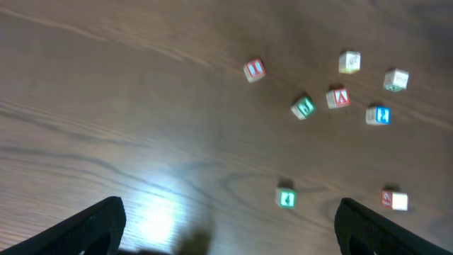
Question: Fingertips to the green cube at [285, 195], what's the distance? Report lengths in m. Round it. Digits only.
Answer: 0.36

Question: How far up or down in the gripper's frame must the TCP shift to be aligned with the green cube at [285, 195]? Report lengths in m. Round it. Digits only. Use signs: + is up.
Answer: -0.23

